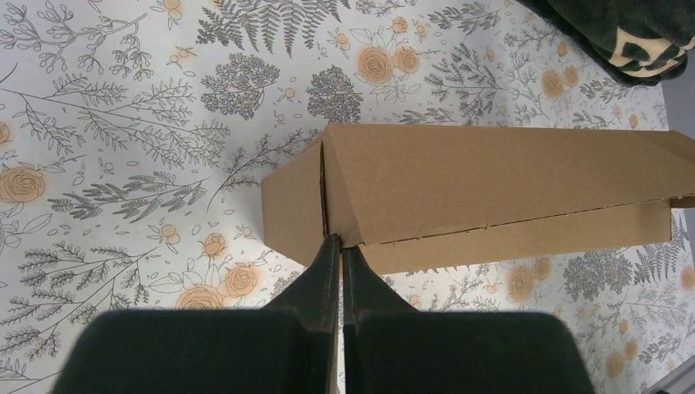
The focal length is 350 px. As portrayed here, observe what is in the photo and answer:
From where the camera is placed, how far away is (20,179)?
0.846ft

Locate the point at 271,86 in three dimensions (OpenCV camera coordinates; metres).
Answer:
(-0.072, -0.106, 0.328)

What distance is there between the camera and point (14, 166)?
25.7cm

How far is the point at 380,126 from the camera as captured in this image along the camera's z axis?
0.549 ft

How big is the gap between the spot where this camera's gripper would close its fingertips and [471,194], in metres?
0.060

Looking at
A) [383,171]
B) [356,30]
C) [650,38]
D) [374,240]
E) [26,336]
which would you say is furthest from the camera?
[650,38]

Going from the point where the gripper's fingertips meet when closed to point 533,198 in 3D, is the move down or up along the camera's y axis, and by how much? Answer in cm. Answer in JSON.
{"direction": "up", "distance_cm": 2.0}

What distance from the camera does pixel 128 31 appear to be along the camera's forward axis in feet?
0.938

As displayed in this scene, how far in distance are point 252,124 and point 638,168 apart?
28.8cm

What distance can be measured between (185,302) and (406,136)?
240 millimetres

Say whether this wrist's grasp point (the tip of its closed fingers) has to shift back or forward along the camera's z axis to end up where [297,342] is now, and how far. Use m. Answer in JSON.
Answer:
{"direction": "back", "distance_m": 0.108}

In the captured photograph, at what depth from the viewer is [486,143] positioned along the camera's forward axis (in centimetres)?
18.2

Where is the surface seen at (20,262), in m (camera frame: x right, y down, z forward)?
(-0.242, 0.045, 0.257)

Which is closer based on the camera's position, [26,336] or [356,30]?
[26,336]

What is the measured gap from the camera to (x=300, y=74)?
339 mm

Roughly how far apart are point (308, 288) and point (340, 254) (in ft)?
0.127

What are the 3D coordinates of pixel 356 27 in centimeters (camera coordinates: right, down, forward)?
(0.7, -17.8, 36.2)

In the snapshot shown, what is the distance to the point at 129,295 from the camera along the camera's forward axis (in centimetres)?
28.2

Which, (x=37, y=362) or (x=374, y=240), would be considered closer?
(x=374, y=240)

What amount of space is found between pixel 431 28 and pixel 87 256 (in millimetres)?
401

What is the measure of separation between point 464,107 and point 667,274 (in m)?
0.454

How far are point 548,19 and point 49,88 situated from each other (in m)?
0.556

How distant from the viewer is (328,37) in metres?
0.350

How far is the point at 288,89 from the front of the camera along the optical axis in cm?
33.4

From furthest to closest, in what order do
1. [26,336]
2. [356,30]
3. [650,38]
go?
[650,38]
[356,30]
[26,336]

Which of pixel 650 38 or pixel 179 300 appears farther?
pixel 650 38

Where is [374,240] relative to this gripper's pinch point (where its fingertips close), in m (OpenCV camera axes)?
(0.011, -0.005, -0.024)
